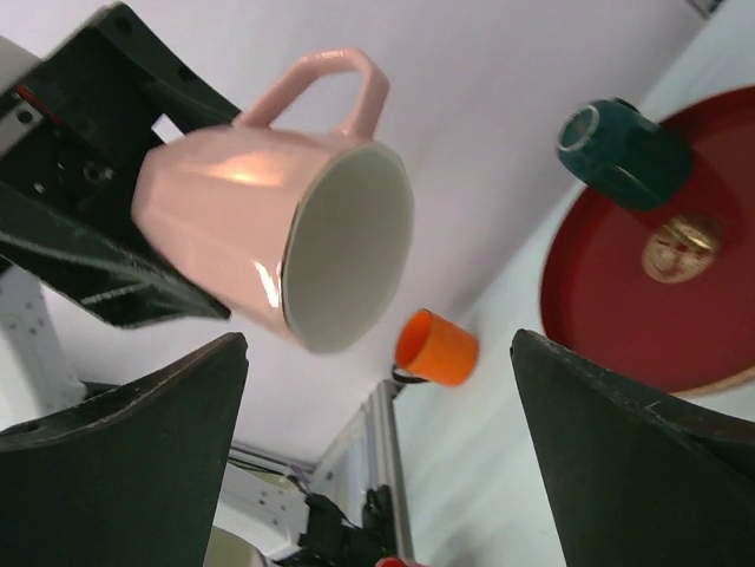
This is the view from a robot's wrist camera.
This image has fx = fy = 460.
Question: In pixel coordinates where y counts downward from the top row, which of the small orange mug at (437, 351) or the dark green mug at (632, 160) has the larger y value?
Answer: the small orange mug

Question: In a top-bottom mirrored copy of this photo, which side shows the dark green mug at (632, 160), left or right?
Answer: right

